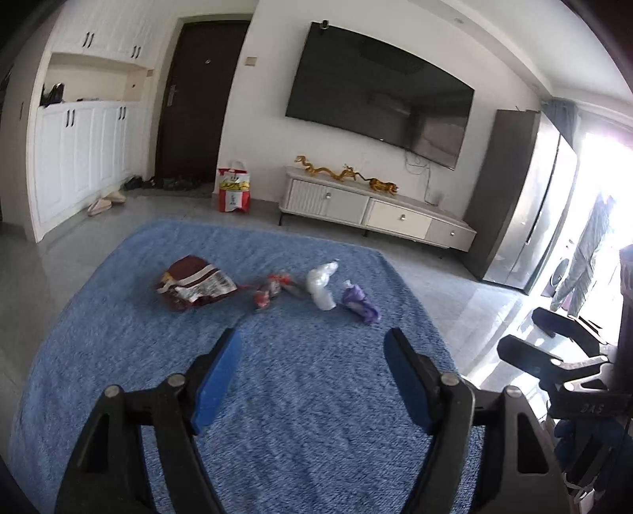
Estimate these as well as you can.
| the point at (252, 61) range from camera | 53.3 inches |
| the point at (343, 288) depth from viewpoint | 16.8 inches |
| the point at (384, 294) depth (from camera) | 17.3 inches |
